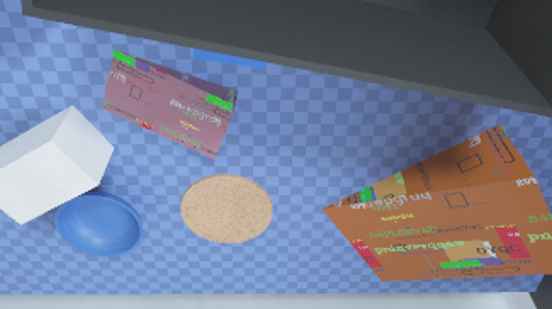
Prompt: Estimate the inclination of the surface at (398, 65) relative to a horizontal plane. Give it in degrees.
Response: 90

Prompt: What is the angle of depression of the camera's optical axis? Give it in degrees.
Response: 53

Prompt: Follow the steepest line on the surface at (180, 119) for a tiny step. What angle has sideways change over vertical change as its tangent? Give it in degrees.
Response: 77

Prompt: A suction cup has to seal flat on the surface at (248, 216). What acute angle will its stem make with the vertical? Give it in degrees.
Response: 0

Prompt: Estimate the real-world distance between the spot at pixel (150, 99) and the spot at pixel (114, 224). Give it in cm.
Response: 16

